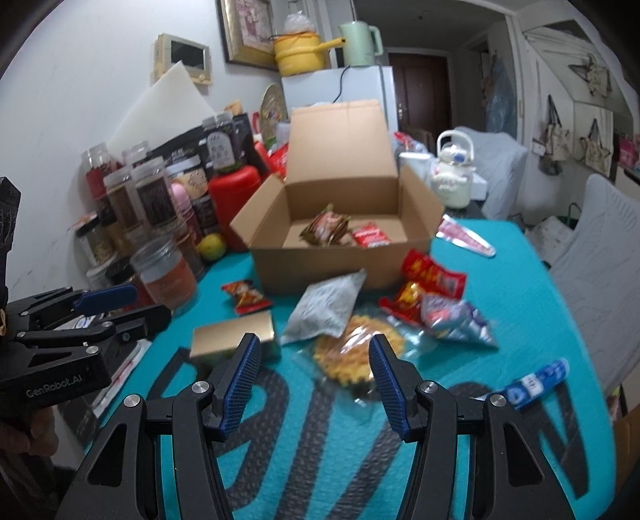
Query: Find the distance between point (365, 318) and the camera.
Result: 27.2 centimetres
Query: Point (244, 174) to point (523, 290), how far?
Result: 50.2 centimetres
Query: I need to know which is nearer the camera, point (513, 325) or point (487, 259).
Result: point (513, 325)
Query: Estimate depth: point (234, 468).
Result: 16.5 centimetres
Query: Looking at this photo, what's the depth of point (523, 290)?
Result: 27.4 centimetres
